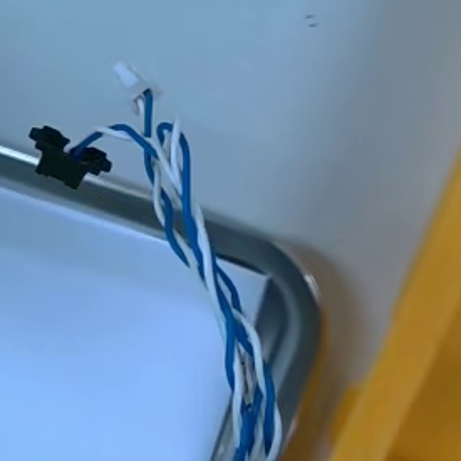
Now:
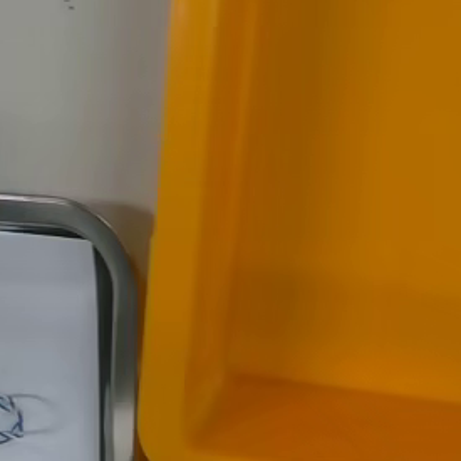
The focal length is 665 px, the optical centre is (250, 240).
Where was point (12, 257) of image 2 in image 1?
[168, 268]
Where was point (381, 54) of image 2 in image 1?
out of view
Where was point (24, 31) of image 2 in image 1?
[251, 34]
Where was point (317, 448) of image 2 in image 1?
out of view
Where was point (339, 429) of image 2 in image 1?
out of view
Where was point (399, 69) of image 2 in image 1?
out of view
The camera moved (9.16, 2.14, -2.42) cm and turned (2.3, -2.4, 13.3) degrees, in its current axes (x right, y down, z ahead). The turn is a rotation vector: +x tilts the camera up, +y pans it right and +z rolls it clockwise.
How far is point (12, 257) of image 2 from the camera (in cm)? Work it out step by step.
In image 1: (168, 268)
Lens distortion: small
Corrected for the turn = (168, 268) rotated by (-2.3, 2.4, -13.3) degrees = (207, 309)
Disparity in x = 207 - 12 = 195 px
Pixels from centre = 207 - 250 = -43 px
Depth = (focal length × move right - pixels from centre × move ahead) / disparity = (665 × 9.16 - (-43) × (-2.42)) / 195 = (6091.4 - 104.06) / 195 = 5987.34 / 195 = 30.7 cm
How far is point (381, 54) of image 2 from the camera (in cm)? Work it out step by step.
In image 1: out of view, so can't triangulate
Depth ≈ 27.0 cm
